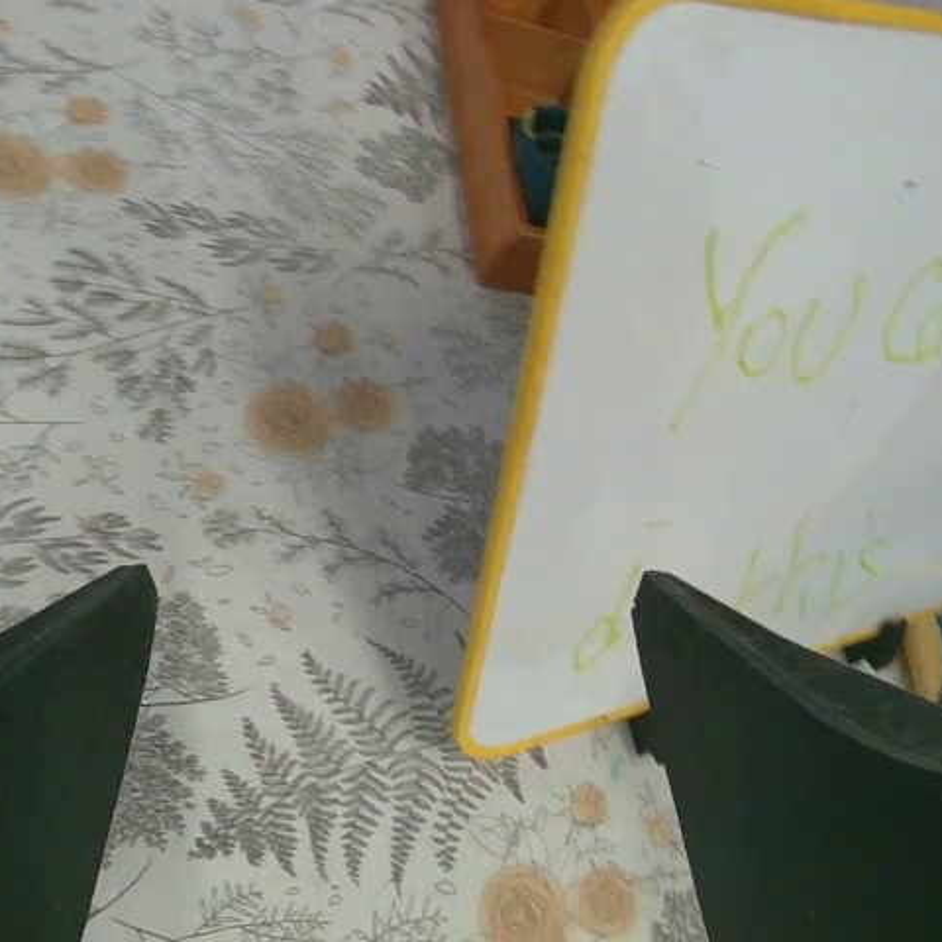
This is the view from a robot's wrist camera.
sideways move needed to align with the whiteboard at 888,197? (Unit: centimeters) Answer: right by 15.7cm
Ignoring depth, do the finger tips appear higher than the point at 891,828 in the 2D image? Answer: yes
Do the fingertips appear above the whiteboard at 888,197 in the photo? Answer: no
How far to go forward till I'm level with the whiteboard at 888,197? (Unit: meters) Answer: approximately 0.164m
